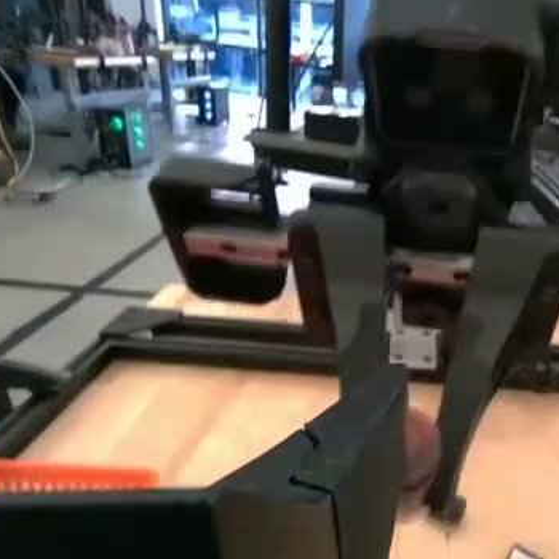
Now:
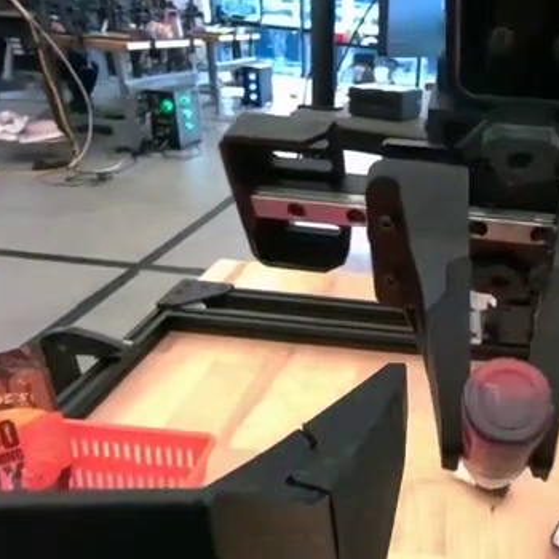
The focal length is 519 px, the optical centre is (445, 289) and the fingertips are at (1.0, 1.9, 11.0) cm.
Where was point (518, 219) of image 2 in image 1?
[441, 261]
